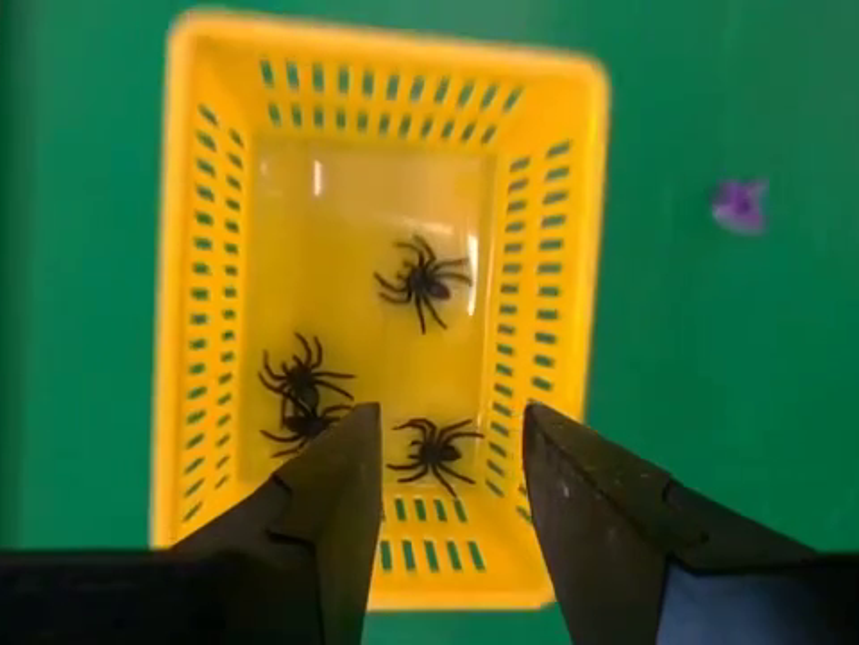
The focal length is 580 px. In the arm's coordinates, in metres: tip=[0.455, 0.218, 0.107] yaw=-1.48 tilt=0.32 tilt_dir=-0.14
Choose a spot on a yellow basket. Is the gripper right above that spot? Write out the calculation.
Yellow basket: at (380, 305)
Where the gripper would land: (411, 370)
Error right in the picture: about -0.011 m
Error up in the picture: about 0.023 m
Picture right, in the arm's axes = (cos(yaw), sin(yaw)) = (cos(-1.48), sin(-1.48)) = (0.091, -0.996)
Picture up, in the arm's axes = (-sin(yaw), cos(yaw)) = (0.996, 0.091)
Move = error right * picture right + error up * picture up = -0.011 * (0.091, -0.996) + 0.023 * (0.996, 0.091) = (0.022, 0.013) m
New position = tip + move = (0.455, 0.218) + (0.022, 0.013) = (0.477, 0.231) m
Length of the move = sqrt(0.022^2 + 0.013^2) = 0.026 m
Lined up (within 0.02 m)? 0.026 >= 0.02, so no
